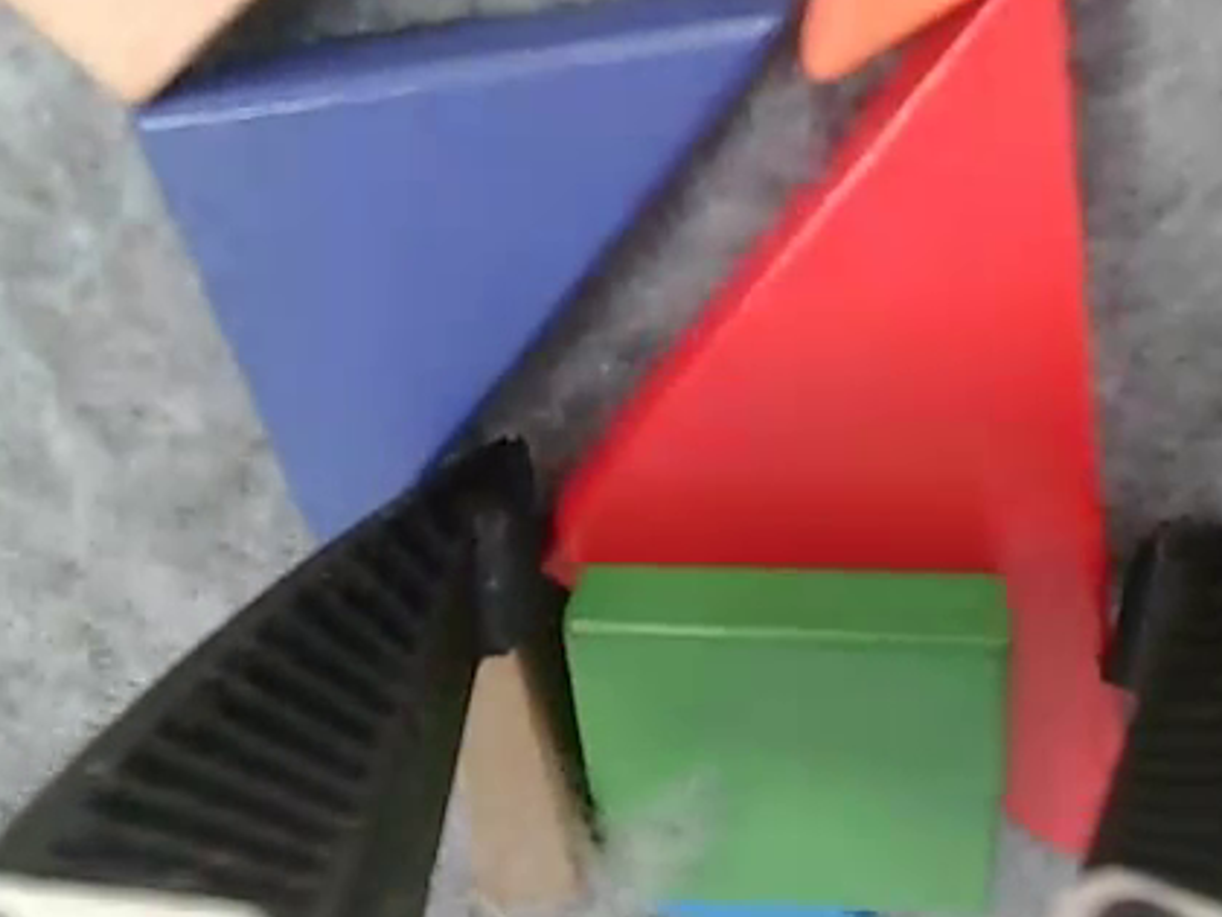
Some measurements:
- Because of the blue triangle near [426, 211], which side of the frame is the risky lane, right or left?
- left
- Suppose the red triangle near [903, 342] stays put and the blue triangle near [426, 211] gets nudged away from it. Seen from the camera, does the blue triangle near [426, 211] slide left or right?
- left
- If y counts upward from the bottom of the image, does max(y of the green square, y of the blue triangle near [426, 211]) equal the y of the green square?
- no
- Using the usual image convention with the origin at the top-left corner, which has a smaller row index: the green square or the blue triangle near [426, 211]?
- the blue triangle
